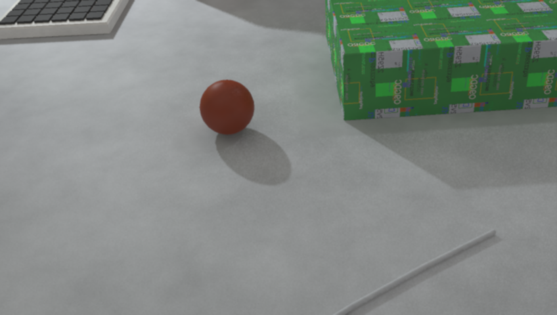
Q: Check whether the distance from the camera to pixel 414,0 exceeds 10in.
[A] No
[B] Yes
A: B
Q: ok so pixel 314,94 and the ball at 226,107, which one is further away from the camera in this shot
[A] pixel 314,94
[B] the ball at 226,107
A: A
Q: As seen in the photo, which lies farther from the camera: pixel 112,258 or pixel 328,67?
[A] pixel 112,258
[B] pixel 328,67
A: B
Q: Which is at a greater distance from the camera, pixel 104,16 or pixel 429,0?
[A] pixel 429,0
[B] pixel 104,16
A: B
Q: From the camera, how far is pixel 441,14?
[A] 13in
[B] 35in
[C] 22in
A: C
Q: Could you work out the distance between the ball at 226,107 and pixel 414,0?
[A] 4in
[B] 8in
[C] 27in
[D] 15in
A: B
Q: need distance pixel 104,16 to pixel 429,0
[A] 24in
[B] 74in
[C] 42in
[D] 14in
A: D
